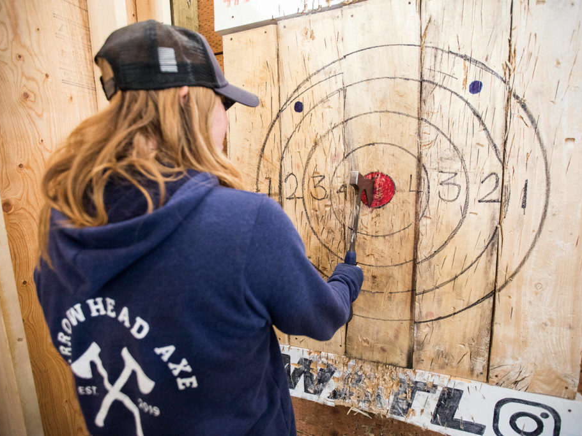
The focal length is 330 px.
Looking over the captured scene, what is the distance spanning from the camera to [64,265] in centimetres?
56

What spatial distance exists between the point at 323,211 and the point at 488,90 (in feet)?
1.88

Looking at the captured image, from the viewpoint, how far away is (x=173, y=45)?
0.58 metres

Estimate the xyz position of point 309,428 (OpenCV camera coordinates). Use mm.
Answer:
(70, 789, 1221)

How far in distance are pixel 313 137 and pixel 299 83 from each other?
0.59 feet

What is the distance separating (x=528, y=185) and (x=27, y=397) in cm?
175

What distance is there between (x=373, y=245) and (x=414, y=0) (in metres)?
0.71

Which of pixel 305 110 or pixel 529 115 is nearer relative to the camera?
pixel 529 115

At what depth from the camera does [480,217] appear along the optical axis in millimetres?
901

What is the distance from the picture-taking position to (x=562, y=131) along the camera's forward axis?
80 cm

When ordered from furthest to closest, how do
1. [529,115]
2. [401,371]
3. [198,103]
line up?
[401,371]
[529,115]
[198,103]

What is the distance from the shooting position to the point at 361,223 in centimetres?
104

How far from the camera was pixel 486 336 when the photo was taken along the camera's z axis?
93 cm

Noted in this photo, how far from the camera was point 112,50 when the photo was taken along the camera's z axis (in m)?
0.58

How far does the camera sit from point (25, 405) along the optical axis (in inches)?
46.2

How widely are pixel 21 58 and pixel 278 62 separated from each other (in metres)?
0.83

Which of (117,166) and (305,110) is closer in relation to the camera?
(117,166)

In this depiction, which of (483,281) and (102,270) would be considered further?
(483,281)

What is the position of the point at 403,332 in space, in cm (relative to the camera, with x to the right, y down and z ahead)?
(36, 37, 103)

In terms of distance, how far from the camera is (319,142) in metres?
1.06

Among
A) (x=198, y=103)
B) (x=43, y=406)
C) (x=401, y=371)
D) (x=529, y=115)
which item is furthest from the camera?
(x=43, y=406)

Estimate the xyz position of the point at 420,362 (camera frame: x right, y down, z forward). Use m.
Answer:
(0.41, 0.46, 1.02)

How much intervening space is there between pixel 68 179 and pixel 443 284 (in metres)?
0.96
